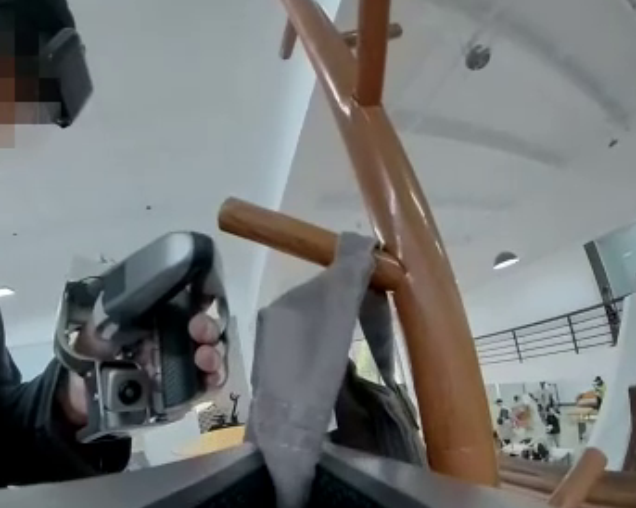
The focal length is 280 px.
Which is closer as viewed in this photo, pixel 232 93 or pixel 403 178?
pixel 403 178

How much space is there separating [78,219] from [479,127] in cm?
521.3

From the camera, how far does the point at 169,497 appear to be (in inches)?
1.96

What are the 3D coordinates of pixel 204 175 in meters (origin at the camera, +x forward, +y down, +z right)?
(3.256, -0.990, -1.348)

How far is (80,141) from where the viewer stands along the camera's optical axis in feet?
7.383

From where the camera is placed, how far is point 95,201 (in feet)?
9.840

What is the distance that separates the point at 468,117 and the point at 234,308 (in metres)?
4.226

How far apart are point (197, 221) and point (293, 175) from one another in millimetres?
3163

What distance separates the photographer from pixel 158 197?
3.377 m

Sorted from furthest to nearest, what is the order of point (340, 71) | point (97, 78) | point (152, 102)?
point (152, 102), point (97, 78), point (340, 71)

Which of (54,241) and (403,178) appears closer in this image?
(403,178)

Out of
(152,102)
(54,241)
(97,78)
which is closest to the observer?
(97,78)

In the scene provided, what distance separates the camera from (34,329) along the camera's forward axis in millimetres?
3508

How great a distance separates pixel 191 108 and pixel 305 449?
299.6 cm

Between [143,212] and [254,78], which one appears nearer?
[254,78]

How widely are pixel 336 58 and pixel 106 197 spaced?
12.963 feet

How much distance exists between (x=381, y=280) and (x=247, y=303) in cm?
450.2

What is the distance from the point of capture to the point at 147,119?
7.747 feet

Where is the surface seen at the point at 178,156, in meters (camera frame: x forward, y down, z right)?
(2.899, -1.130, -1.514)

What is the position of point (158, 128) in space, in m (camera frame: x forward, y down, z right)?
(2.501, -1.304, -1.544)

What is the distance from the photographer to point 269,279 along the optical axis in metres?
2.636

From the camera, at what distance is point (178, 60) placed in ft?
6.442

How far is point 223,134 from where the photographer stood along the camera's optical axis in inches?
110.07
